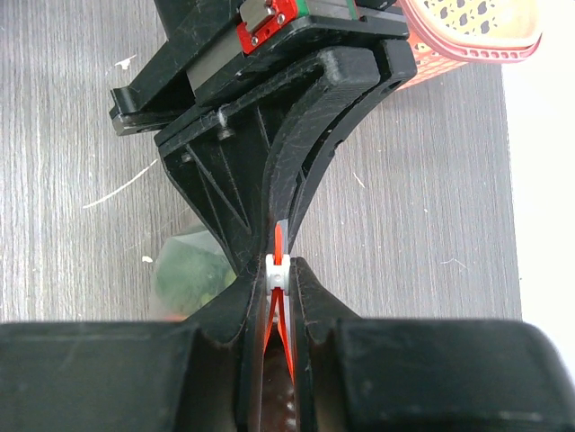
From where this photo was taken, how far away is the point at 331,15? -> 9.0 centimetres
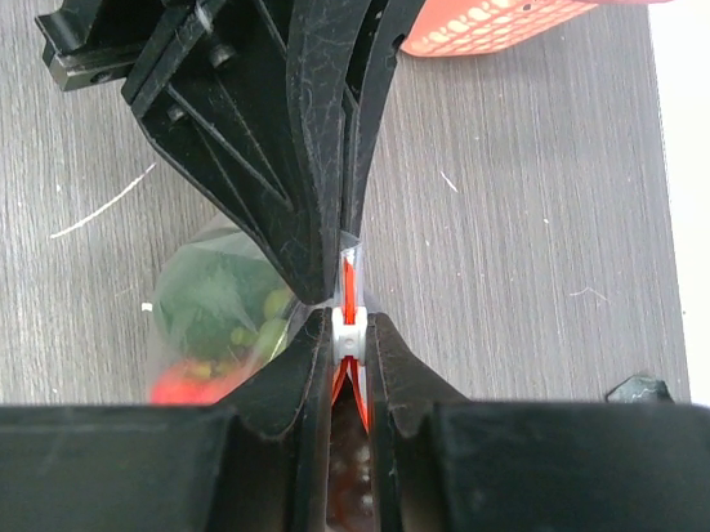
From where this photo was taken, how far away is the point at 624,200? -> 56.3 centimetres
